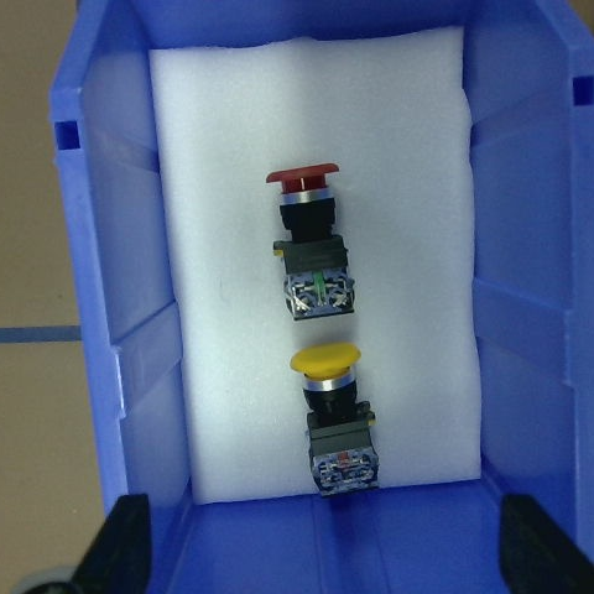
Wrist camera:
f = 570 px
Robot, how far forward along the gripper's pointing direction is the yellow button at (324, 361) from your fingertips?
14cm

